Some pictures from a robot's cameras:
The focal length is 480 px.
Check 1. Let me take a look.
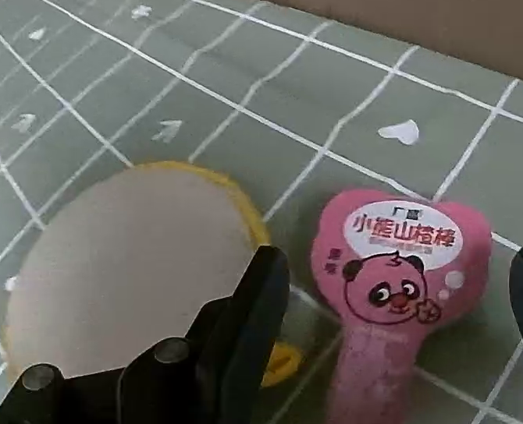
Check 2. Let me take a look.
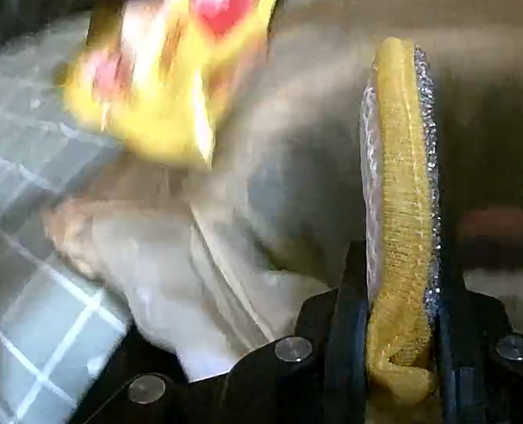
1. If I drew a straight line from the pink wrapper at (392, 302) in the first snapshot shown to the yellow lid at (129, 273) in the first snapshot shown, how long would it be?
~3.4 in
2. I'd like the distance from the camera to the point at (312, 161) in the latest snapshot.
~9.3 in
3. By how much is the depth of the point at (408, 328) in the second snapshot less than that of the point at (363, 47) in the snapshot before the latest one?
4.1 in
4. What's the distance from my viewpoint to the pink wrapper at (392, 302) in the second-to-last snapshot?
~4.7 in
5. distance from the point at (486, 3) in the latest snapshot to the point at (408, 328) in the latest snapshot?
~7.4 in
